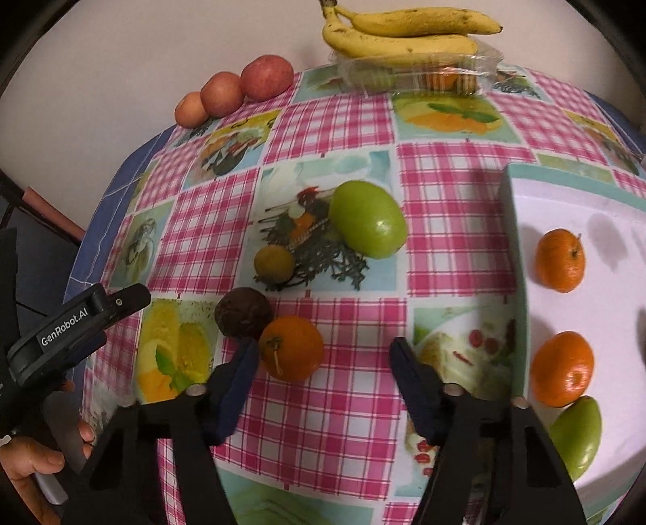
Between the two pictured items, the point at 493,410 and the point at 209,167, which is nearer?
the point at 493,410

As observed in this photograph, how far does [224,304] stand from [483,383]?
15.8 centimetres

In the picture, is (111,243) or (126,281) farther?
(111,243)

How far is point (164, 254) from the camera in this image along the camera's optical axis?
0.738ft

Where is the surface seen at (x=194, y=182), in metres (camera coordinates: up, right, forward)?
(0.112, -0.150, 0.249)

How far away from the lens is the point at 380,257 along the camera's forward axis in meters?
0.137

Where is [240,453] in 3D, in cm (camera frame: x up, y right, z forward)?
(-11.8, -5.4, 12.9)

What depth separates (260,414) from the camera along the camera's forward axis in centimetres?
13.6

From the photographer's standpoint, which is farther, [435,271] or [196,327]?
[196,327]

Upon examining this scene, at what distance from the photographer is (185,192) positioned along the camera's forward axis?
25.0 centimetres

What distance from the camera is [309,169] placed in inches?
7.60

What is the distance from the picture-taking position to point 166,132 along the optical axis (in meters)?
0.404

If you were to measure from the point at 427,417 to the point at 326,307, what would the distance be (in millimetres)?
94

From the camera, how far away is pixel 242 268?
181mm

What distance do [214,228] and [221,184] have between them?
0.055 meters

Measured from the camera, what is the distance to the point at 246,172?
0.720 ft

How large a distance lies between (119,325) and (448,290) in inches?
12.88
